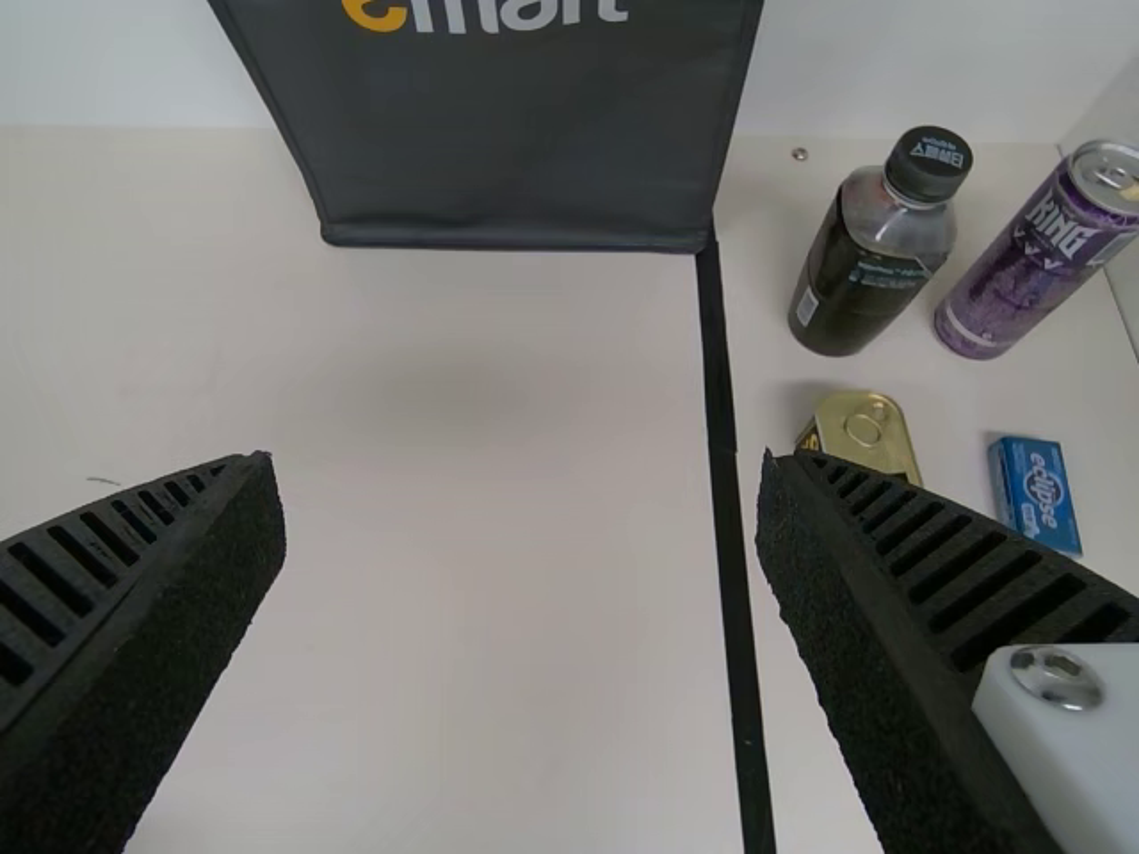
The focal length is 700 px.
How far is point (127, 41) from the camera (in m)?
0.520
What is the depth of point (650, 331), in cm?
51.2
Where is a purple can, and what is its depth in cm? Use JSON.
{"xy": [1077, 221], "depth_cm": 37.9}
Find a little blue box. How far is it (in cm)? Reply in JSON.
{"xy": [1025, 467], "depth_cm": 45.1}
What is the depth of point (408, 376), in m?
0.494
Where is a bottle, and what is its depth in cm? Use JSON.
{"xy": [887, 232], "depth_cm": 39.5}
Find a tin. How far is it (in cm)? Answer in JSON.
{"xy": [856, 426], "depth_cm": 43.2}
